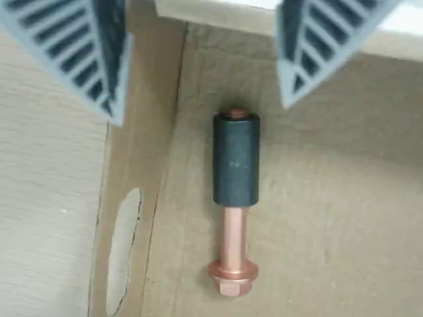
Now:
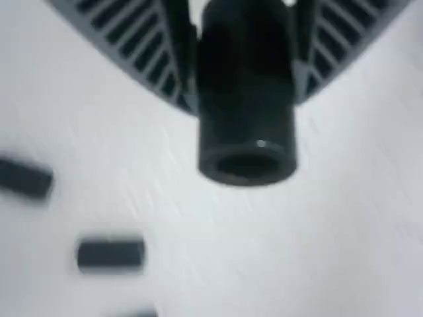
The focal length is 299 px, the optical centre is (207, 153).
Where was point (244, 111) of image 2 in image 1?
moved
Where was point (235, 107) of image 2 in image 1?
moved
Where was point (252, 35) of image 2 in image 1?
moved
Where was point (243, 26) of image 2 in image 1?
moved
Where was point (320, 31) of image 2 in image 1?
on the gripper
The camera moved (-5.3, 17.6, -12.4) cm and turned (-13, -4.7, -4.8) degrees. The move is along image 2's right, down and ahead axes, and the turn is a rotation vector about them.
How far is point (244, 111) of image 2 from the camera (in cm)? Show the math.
Same point in image 1: it moved, so can't triangulate
Estimated depth ≈ 7.9 cm
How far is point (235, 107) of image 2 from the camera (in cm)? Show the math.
Same point in image 1: it moved, so can't triangulate
Estimated depth ≈ 8.0 cm
